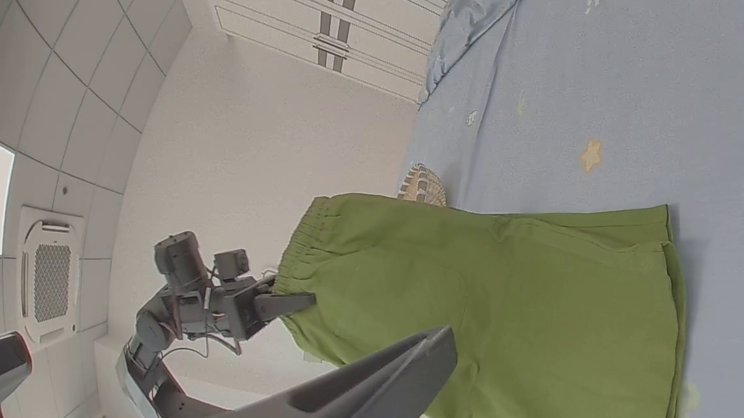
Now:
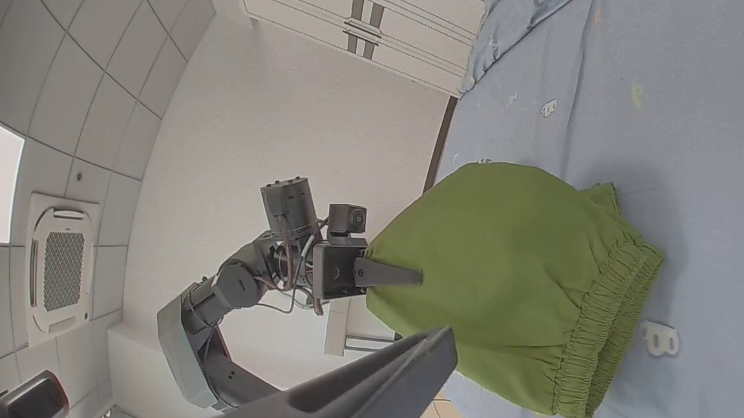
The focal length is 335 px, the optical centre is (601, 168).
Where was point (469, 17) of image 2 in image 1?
[429, 31]
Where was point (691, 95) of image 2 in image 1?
[549, 106]
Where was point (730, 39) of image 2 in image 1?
[579, 58]
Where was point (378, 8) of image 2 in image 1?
[344, 24]
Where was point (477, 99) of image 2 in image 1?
[429, 110]
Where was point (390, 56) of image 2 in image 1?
[358, 68]
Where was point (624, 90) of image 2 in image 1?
[514, 102]
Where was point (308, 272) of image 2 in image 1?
moved
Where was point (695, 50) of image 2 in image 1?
[557, 67]
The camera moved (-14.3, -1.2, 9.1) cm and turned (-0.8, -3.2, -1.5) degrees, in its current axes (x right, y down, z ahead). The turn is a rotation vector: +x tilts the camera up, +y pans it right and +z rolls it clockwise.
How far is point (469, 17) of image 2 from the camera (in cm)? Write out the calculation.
In image 1: (429, 31)
Lens distortion: too large to triangulate
Depth by eye: about 157.8 cm
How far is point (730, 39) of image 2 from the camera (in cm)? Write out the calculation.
In image 1: (579, 58)
Lens distortion: too large to triangulate
Depth by eye: about 33.9 cm
